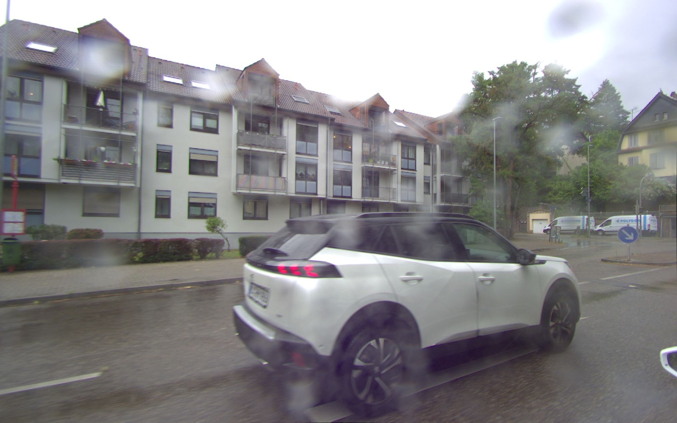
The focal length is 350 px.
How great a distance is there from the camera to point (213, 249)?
46.4 ft

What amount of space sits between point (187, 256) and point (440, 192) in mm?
24436

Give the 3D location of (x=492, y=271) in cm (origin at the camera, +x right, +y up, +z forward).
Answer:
(150, -54, 343)

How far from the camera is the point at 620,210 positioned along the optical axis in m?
44.6

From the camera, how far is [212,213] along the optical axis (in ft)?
74.2

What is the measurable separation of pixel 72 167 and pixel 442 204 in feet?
94.4

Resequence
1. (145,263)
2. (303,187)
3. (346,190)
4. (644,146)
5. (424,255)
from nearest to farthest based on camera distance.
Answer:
(424,255), (145,263), (303,187), (346,190), (644,146)

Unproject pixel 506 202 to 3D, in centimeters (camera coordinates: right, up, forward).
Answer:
(1363, 94, 2862)

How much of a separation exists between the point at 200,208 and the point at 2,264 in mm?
11976

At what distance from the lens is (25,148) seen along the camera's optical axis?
1746 centimetres

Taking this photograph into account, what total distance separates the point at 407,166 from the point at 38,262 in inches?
997

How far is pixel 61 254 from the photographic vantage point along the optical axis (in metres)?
11.4

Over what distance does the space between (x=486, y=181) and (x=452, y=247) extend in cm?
2931

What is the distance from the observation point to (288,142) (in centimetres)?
2414

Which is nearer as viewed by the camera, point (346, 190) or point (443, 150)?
point (346, 190)

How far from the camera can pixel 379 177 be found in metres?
30.3

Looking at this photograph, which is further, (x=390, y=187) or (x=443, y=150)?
(x=443, y=150)

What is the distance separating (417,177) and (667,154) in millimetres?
39468

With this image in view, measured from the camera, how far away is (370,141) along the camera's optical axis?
1267 inches

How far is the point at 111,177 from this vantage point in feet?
61.4

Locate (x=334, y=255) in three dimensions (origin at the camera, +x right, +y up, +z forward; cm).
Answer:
(-5, -30, 265)

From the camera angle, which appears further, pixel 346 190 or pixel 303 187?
pixel 346 190

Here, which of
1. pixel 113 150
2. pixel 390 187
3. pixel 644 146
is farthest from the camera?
pixel 644 146
